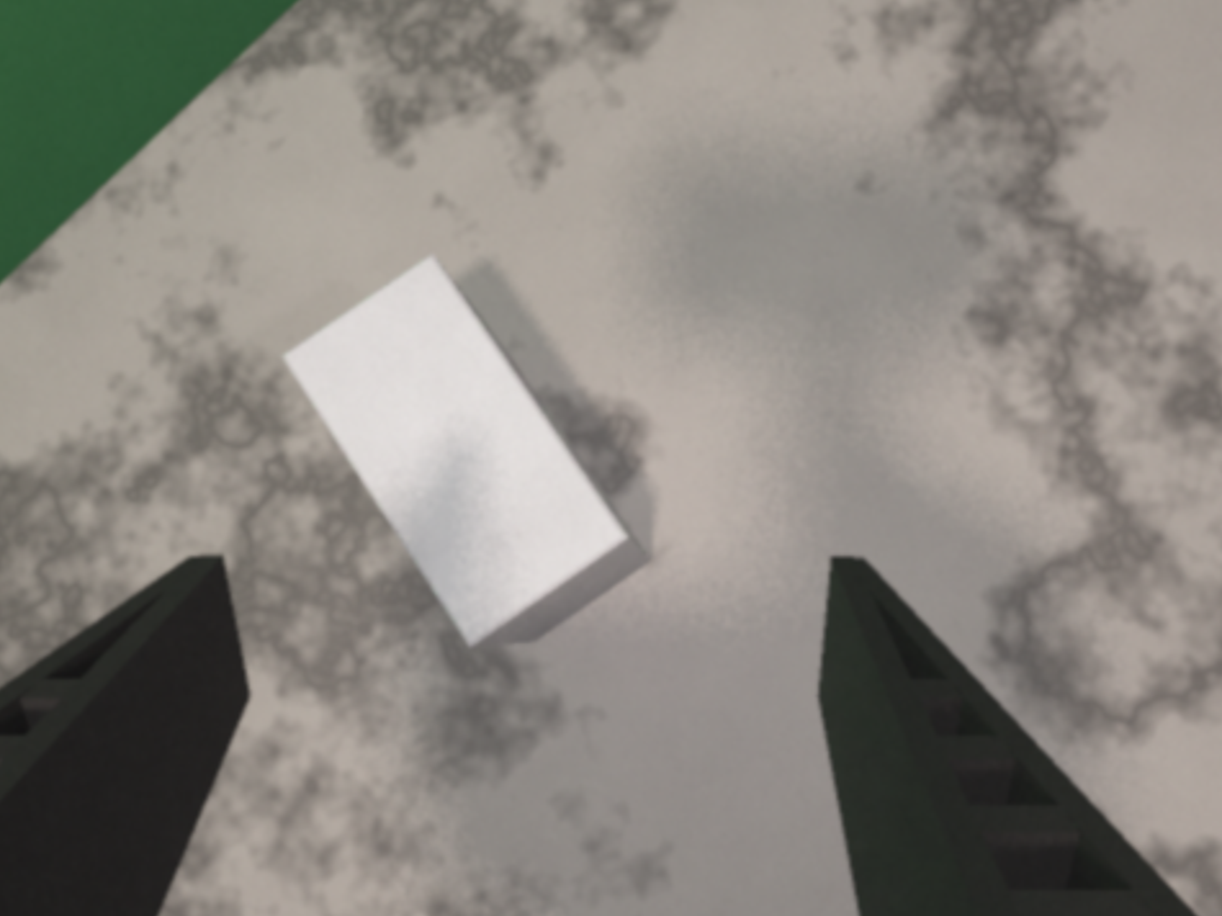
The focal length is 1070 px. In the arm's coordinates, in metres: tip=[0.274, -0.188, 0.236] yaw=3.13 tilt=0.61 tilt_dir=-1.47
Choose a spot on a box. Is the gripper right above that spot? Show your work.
Box: pixel (464, 459)
Going straight down, the gripper lands at: (654, 627)
Offset right in the image ≈ -0.034 m
Offset up in the image ≈ 0.034 m
Image right, in the arm's axes = (cos(yaw), sin(yaw)) = (cos(3.13), sin(3.13)) = (-1.000, 0.012)
Image up, in the arm's axes = (-sin(yaw), cos(yaw)) = (-0.012, -1.000)
Move = offset right × image right + offset up × image up = -0.034 × (-1.000, 0.012) + 0.034 × (-0.012, -1.000) = (0.034, -0.034) m
Goal = tip + move = (0.274, -0.188) + (0.034, -0.034) = (0.308, -0.222) m
Distance to move = √(0.034² + (-0.034)²) = 0.048 m
Lined up (within 0.02 m)? 0.048 ≥ 0.02, so no
